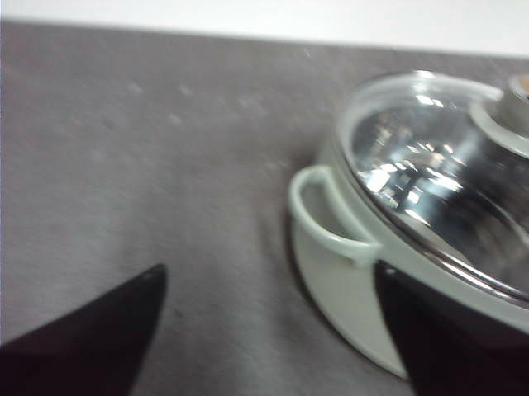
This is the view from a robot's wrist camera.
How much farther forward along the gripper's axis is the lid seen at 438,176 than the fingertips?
Around 10.0 inches
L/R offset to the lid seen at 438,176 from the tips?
Right: 6.7 inches
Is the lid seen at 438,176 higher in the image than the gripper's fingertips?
Yes
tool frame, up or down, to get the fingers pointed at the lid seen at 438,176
Down
